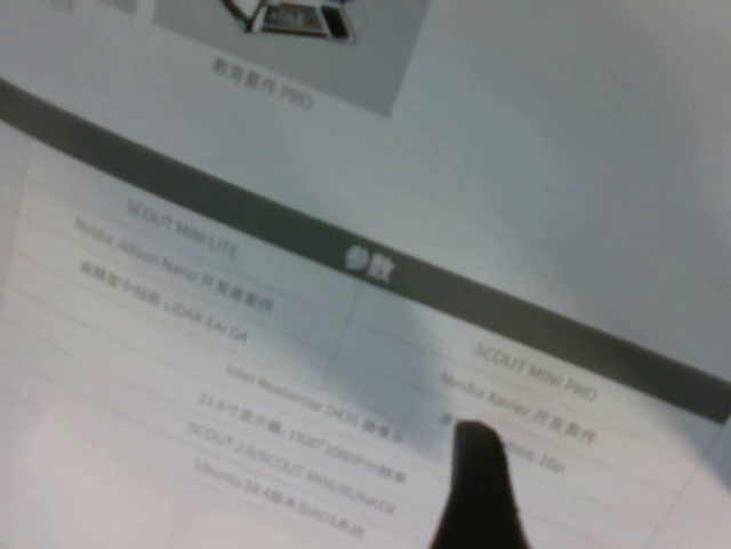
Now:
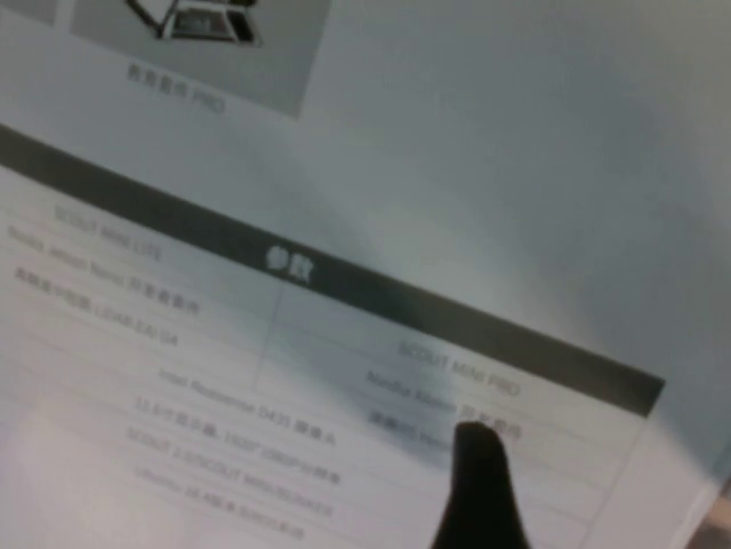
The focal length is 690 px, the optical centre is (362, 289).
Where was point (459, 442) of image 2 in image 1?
on the gripper
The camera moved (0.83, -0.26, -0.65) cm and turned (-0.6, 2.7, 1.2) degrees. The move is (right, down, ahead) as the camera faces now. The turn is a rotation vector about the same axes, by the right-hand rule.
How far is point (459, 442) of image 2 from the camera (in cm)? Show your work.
Match in image 1: it moves with the camera, so can't triangulate
Depth by eye ≈ 10.8 cm
